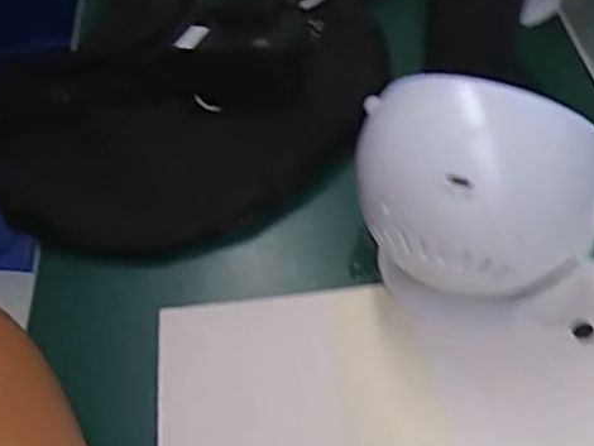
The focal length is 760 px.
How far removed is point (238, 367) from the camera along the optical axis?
40.3 cm

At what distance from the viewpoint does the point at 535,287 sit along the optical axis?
1.152ft

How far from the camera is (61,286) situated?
0.410 meters

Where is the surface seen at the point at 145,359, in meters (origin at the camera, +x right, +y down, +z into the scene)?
(-0.081, 0.073, 0.406)

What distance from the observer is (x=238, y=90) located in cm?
48.6

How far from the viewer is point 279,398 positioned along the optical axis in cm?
40.4

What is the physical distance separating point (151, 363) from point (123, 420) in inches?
1.38

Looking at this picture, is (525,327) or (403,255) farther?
(525,327)

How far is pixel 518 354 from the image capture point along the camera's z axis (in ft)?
1.272

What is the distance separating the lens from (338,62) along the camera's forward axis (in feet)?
1.598

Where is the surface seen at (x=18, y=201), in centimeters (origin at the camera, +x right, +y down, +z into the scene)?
(-16.8, -1.3, 45.3)

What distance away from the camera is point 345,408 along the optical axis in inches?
15.89

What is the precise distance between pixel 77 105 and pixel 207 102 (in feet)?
0.272

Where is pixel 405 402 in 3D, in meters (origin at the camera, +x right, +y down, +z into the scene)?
(0.056, 0.093, 0.401)

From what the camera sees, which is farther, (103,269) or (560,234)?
(103,269)

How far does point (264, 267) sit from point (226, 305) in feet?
0.104

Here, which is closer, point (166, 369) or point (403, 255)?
point (403, 255)

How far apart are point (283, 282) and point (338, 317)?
0.034 m

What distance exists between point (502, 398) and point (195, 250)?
18.1cm

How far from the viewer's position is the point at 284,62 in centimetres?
48.3

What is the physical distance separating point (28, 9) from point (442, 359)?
0.757 m
